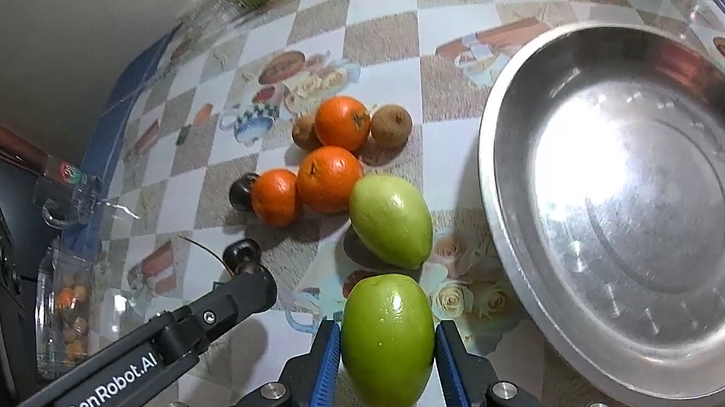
(1) Where would you grab the steel bowl at <641, 203>, its right or left side, to pull it out toward the nearest side edge of the image?
A) right
B) left
Solution: A
(2) Would the steel bowl at <641, 203> have to move leftward in the picture to reach its centre?
A) yes
B) no
Solution: A
